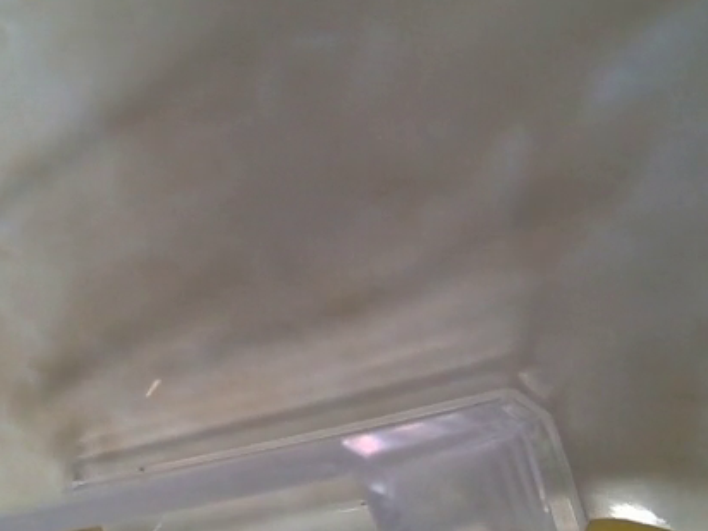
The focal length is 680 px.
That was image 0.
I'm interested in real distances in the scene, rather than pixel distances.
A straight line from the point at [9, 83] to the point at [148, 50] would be 33mm long.
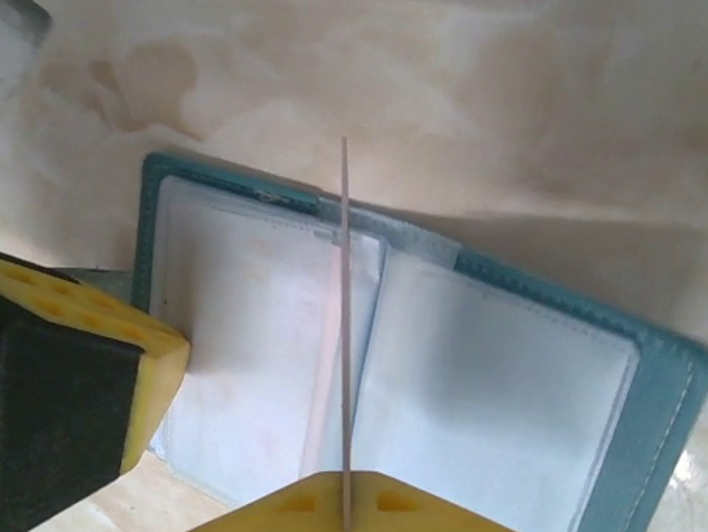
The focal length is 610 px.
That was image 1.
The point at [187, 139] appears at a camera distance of 178mm.
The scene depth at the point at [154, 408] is 160mm.
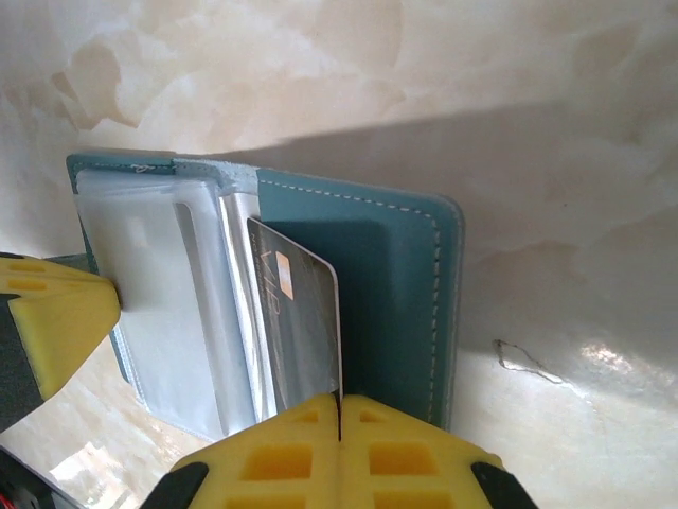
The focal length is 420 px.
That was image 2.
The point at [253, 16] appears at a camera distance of 104mm.
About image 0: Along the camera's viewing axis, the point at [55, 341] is 138mm out.
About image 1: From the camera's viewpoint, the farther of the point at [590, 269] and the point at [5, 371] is the point at [590, 269].
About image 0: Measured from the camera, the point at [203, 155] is 119mm away.
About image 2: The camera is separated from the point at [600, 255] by 84mm.
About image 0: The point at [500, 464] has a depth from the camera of 111mm.
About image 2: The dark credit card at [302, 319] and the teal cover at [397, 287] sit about 27mm from each other.
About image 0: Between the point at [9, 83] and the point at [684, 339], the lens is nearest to the point at [684, 339].
